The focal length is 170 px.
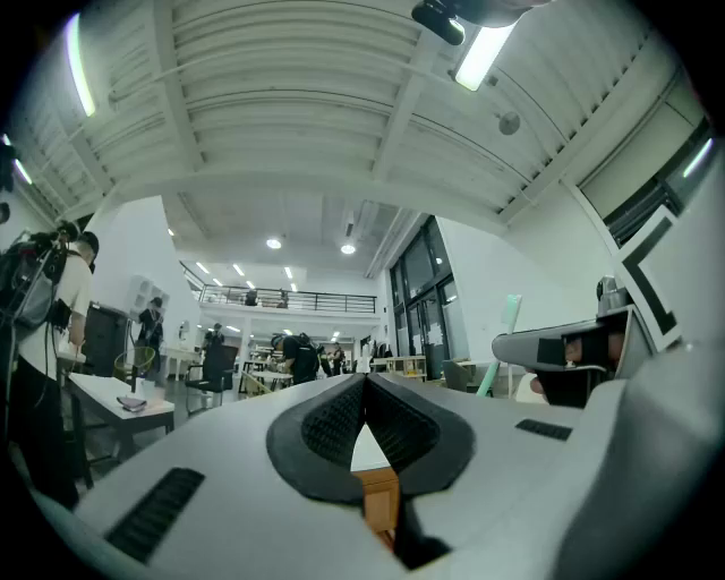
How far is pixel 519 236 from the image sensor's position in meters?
1.749

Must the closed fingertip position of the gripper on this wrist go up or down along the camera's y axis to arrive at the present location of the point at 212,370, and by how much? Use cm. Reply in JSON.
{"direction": "down", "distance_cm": 98.9}

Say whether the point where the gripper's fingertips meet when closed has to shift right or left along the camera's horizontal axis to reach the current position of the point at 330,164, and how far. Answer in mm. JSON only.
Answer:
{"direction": "left", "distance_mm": 315}

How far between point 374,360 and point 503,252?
13.781ft

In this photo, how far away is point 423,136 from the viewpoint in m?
1.153

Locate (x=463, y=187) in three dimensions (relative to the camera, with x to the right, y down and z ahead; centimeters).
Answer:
(113.1, -115.3, 161.0)

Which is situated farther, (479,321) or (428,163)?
(479,321)

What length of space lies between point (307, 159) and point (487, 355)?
3.307 metres

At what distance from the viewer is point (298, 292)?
20.946 ft

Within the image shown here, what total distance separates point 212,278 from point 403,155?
7.900 metres

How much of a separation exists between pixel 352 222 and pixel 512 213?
12.350ft

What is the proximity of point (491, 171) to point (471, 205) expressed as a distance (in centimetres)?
45.8

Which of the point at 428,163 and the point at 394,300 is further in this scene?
the point at 394,300

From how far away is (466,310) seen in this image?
2.628 meters

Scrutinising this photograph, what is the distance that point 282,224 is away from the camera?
544.1 centimetres

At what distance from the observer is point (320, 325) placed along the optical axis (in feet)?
20.340

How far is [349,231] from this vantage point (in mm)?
4907

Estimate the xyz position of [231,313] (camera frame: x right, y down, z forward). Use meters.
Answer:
(-4.677, 0.853, 5.166)

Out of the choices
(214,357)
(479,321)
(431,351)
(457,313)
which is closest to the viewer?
(214,357)

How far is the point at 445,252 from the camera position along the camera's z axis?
12.257 feet

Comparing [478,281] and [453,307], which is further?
[453,307]

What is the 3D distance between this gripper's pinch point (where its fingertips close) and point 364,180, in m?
1.655

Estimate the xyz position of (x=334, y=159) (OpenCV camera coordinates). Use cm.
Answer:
(-27.0, -121.3, 136.0)

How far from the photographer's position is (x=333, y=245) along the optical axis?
257.64 inches

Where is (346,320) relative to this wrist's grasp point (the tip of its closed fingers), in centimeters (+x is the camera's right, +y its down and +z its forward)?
(-66.8, 109.8, 618.2)

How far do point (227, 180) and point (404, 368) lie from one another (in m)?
3.338

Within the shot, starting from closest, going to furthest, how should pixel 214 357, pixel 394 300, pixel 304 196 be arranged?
pixel 214 357
pixel 304 196
pixel 394 300
